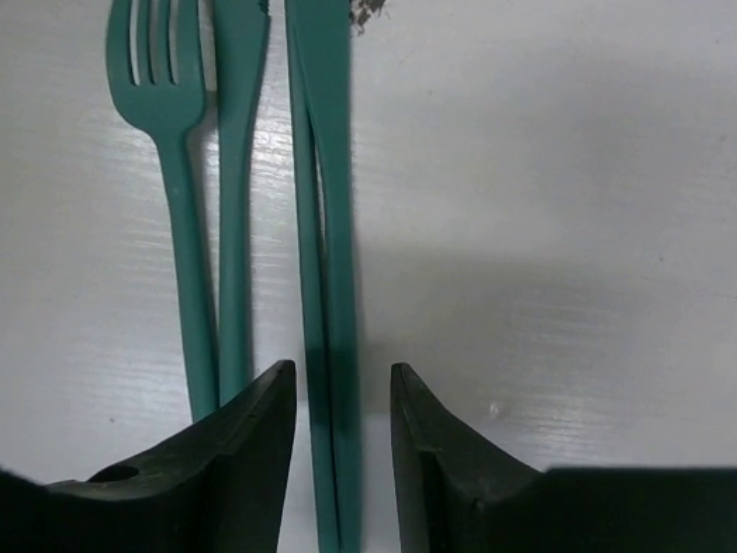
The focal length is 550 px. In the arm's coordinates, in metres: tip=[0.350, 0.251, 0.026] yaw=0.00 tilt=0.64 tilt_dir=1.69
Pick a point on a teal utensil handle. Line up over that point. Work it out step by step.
Teal utensil handle: pixel (189, 245)
Where the gripper would land: (344, 366)
Gap right in the picture ~ -0.041 m
Gap up in the picture ~ 0.034 m
Picture right, in the arm's axes = (cos(yaw), sin(yaw)) = (cos(0.00), sin(0.00)) = (1.000, 0.000)
Picture up, in the arm's axes = (-sin(yaw), cos(yaw)) = (0.000, 1.000)
Move = gap right * picture right + gap up * picture up = -0.041 * (1.000, 0.000) + 0.034 * (0.000, 1.000) = (-0.041, 0.034) m
New position = tip + move = (0.350, 0.251) + (-0.041, 0.034) = (0.309, 0.285) m
Length of the move = sqrt((-0.041)**2 + 0.034**2) = 0.053 m
Lined up to begin with (within 0.02 m)? 0.053 >= 0.02, so no
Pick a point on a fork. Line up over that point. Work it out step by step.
Fork: pixel (158, 90)
Where the gripper would land: (344, 366)
Gap right in the picture ~ -0.043 m
Gap up in the picture ~ 0.073 m
Picture right, in the arm's axes = (cos(yaw), sin(yaw)) = (cos(0.00), sin(0.00)) = (1.000, 0.000)
Picture up, in the arm's axes = (-sin(yaw), cos(yaw)) = (0.000, 1.000)
Move = gap right * picture right + gap up * picture up = -0.043 * (1.000, 0.000) + 0.073 * (0.000, 1.000) = (-0.043, 0.073) m
New position = tip + move = (0.350, 0.251) + (-0.043, 0.073) = (0.307, 0.324) m
Length of the move = sqrt((-0.043)**2 + 0.073**2) = 0.085 m
Lined up to begin with (within 0.02 m)? 0.085 >= 0.02, so no
